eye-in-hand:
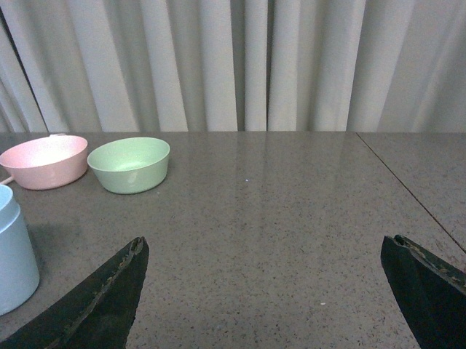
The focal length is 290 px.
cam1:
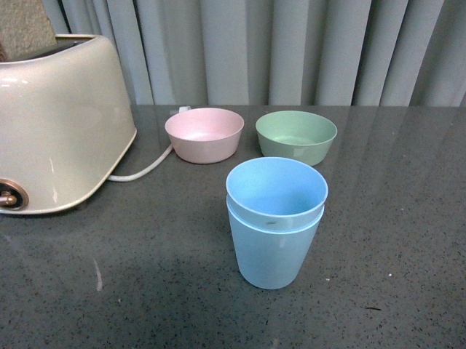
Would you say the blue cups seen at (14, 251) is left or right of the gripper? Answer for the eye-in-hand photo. left
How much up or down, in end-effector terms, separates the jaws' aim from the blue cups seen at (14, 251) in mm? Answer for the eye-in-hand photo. down by 102mm
